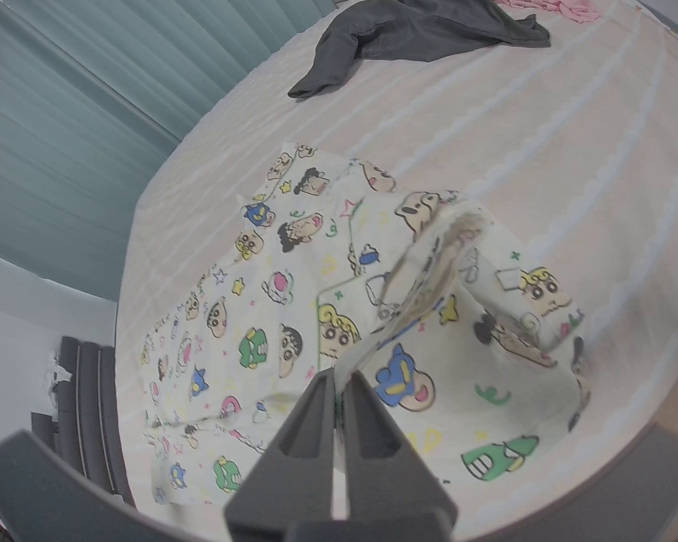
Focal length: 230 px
What's the range from the camera to the spot at pixel (432, 187)?
[A] 40.5 cm
[B] 10.9 cm
[C] 78.1 cm
[D] 21.0 cm
[D]
distance camera the spot at pixel (471, 140)
[A] 20.4 cm
[B] 9.6 cm
[C] 4.5 cm
[D] 43.3 cm
[A]
which is deeper the spot at pixel (495, 182) or the spot at pixel (186, 340)
[A] the spot at pixel (495, 182)
[B] the spot at pixel (186, 340)
[B]
depth from camera for the spot at pixel (482, 331)
[A] 3.3 cm
[B] 27.9 cm
[C] 13.7 cm
[D] 6.8 cm
[C]
